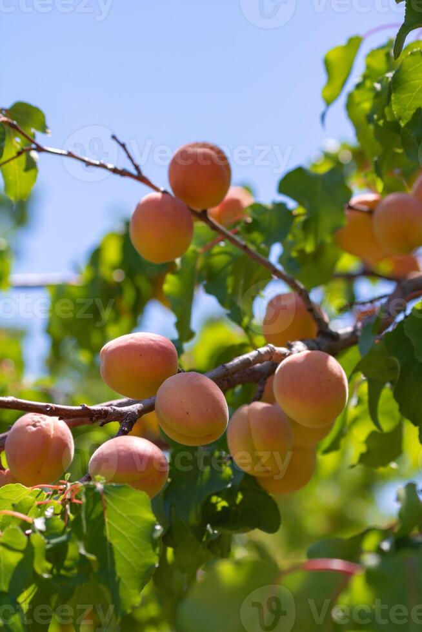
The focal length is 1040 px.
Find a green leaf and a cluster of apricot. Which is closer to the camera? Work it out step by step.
Green leaf: pixel (119, 540), depth ~ 58.3 cm
Cluster of apricot: pixel (289, 422), depth ~ 72.8 cm
Comparison: 58.3 < 72.8
Closer: green leaf
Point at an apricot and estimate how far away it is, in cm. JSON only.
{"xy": [131, 464], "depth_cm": 61.0}
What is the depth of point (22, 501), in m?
0.605
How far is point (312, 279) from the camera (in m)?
0.939
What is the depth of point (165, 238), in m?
0.764
